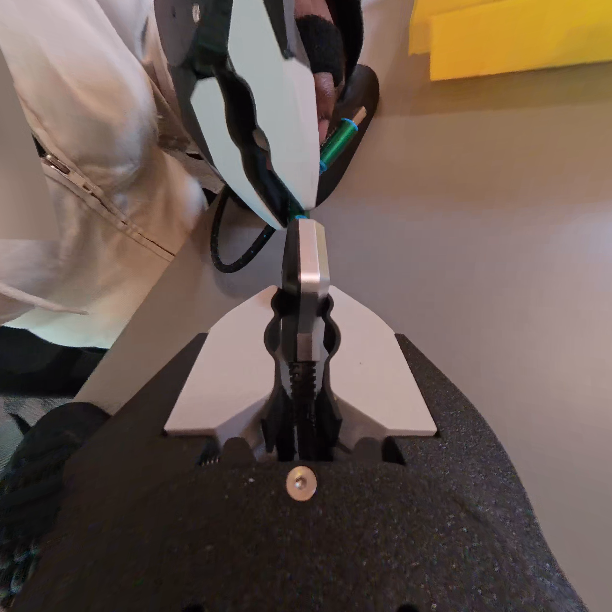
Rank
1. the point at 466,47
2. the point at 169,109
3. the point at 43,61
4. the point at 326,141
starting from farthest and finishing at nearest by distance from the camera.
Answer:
1. the point at 169,109
2. the point at 466,47
3. the point at 43,61
4. the point at 326,141

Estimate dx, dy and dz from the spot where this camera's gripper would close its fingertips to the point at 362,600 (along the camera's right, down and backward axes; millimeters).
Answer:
(10, 51, 107)

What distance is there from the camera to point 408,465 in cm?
5.7

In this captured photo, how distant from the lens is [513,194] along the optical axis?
182 millimetres

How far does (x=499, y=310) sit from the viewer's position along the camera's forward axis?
0.523ft

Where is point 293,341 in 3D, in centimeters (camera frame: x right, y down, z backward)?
(-0.6, 1.6, -11.7)

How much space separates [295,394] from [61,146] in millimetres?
237

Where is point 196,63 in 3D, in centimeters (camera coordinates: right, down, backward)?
(-5.8, -12.9, -13.6)

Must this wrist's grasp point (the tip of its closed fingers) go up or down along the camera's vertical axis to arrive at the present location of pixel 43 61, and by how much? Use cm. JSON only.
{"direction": "up", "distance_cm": 14.9}

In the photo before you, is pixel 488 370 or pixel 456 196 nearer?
pixel 488 370

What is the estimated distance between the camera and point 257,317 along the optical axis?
0.102m

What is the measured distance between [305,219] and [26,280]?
0.743ft

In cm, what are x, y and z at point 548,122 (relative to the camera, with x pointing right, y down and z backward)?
(18.1, -13.7, -19.2)

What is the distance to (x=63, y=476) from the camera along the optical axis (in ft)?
0.633

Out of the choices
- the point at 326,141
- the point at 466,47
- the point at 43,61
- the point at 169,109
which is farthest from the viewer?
the point at 169,109

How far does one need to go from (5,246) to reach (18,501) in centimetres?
19.3

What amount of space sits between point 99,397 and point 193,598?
269mm

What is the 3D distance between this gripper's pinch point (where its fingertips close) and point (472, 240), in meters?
0.129

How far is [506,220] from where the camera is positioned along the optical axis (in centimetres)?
17.7

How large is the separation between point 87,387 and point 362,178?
325mm

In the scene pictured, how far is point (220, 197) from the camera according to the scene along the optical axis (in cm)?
28.6

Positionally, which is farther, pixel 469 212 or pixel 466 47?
pixel 466 47

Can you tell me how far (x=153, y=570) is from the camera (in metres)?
0.040

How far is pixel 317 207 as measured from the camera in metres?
0.235

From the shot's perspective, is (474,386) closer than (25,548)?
Yes

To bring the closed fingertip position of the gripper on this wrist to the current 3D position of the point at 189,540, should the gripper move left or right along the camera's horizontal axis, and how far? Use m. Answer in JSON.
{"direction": "left", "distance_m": 0.018}

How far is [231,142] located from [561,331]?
0.209 meters
